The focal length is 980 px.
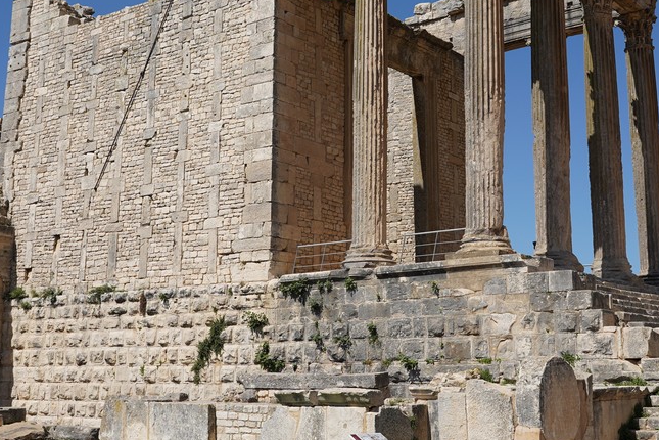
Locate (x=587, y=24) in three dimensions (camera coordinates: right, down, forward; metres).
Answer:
(5.44, -4.12, 20.42)

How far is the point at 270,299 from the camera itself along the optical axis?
17.7 meters

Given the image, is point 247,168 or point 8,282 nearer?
point 247,168

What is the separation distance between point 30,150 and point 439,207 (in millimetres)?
9725

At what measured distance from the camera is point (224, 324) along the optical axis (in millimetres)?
18291

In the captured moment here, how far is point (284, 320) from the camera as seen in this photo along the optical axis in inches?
688

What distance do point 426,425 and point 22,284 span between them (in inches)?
575

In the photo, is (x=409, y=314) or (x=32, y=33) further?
(x=32, y=33)

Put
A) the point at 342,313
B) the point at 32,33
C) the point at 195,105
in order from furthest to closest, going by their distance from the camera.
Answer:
1. the point at 32,33
2. the point at 195,105
3. the point at 342,313

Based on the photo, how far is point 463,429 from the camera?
993 cm

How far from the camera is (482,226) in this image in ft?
51.8

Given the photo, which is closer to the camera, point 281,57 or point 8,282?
point 281,57

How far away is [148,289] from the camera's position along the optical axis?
1985 cm

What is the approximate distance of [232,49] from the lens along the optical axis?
1931cm

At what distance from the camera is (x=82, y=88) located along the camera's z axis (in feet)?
73.1

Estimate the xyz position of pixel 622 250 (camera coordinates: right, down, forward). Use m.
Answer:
(5.87, 0.60, 19.72)

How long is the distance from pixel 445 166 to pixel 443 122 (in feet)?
3.66

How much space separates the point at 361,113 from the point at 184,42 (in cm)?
497

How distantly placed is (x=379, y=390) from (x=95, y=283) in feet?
38.6

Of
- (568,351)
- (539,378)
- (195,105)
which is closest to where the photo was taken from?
(539,378)

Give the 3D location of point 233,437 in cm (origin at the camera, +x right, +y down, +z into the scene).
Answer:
(-115, 258, 1196)

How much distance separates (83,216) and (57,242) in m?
1.01

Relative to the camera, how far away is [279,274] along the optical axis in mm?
18045
